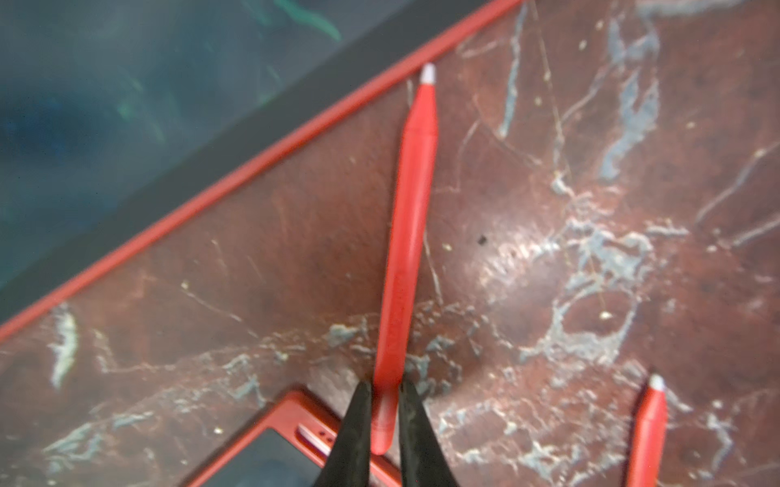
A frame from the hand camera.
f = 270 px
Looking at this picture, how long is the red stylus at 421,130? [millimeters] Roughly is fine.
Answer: Roughly 119 millimetres.
